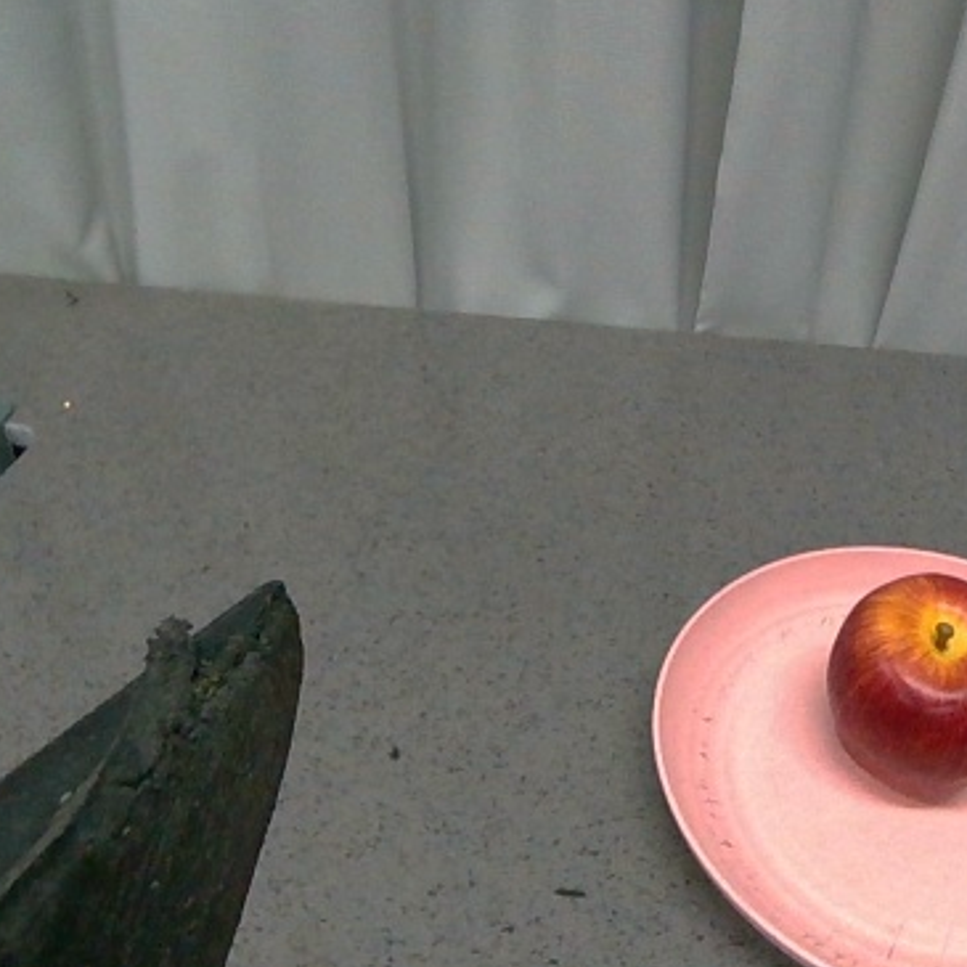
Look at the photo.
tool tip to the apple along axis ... 21.9 cm
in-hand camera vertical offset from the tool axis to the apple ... 20.6 cm down
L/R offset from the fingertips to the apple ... 10.2 cm right
